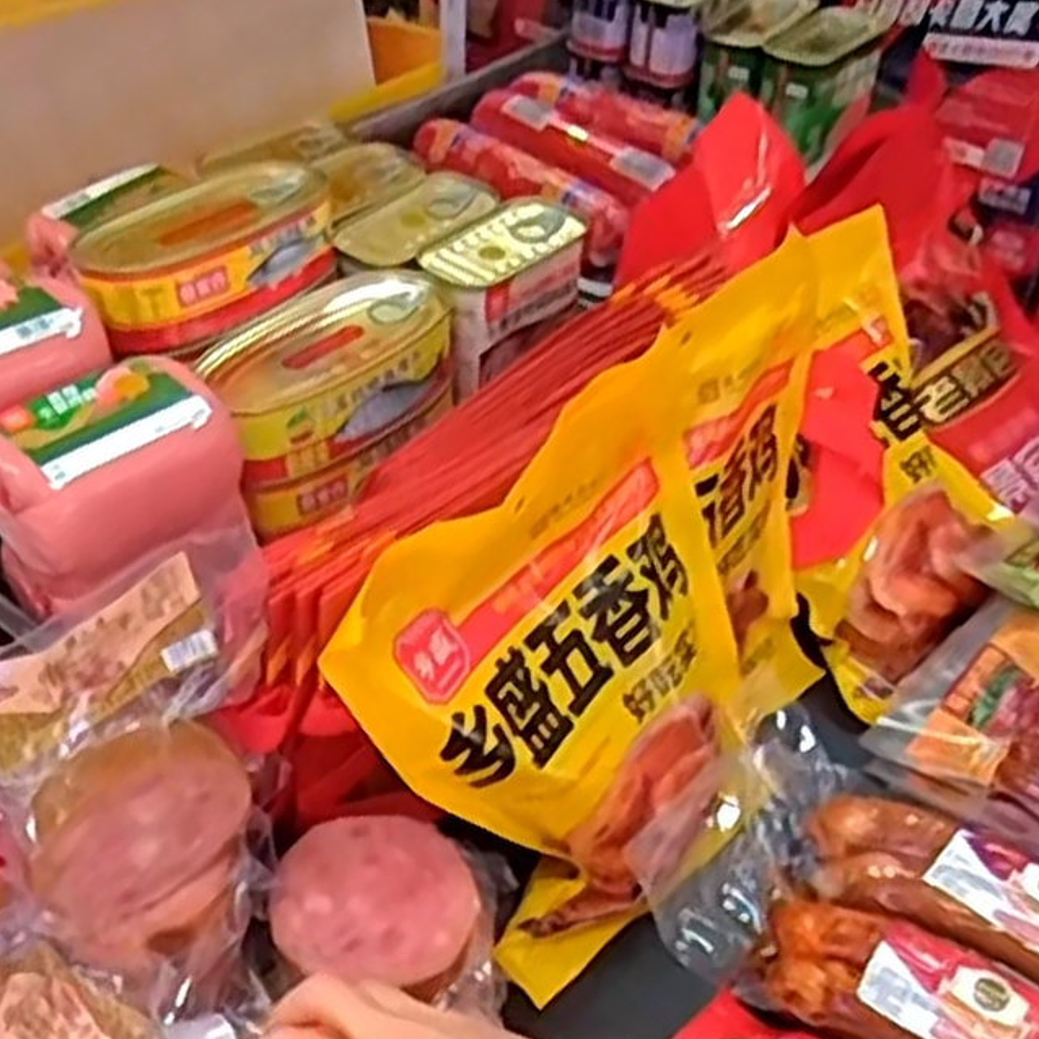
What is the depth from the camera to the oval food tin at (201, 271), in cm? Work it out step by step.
Edges: (90, 298), (329, 192)
Physical size across the view ~ 12.8 cm
Apparent size = sqrt((329 - 90)**2 + (298 - 192)**2) = 261 px
Focal length ~ 1250 px
Depth = focal length * physical size / apparent size = 1250 * 12.8 / 261 = 61.3 cm
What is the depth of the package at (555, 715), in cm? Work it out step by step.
Edges: (394, 544), (630, 922)
Physical size across the view ~ 21.7 cm
Apparent size = sqrt((630 - 394)**2 + (922 - 544)**2) = 446 px
Depth = focal length * physical size / apparent size = 1250 * 21.7 / 446 = 60.8 cm
